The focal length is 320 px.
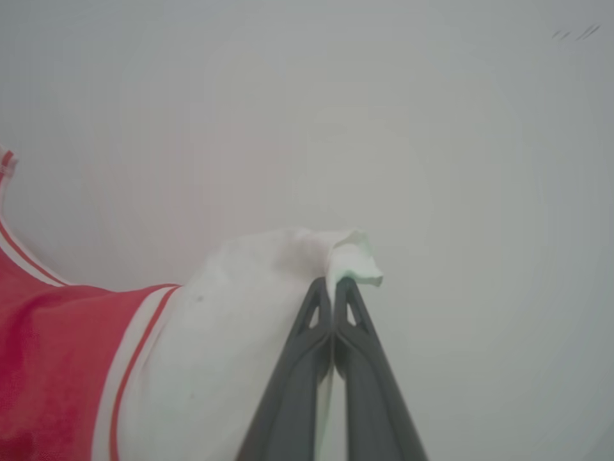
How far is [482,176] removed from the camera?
29.4 centimetres

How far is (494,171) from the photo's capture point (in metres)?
0.292

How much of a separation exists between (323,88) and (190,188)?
0.164 meters

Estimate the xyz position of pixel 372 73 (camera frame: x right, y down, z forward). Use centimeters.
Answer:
(6.1, -14.6, 29.0)

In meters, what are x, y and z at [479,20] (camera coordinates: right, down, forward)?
(0.161, -0.197, 0.281)

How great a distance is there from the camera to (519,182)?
0.291 metres

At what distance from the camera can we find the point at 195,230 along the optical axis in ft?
1.075

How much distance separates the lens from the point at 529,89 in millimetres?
285

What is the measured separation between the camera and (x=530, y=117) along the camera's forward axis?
28.4 centimetres

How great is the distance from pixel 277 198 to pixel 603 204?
324 mm

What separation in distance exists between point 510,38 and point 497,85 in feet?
0.157

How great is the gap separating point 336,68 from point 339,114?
0.043m

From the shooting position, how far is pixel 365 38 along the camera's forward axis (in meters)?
0.292

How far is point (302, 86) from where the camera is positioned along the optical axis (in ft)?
0.971

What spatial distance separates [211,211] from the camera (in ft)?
1.073

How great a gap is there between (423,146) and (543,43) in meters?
0.153

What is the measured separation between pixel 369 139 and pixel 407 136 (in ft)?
0.117

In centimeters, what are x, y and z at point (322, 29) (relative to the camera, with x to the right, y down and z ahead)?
(1.4, -19.1, 29.6)
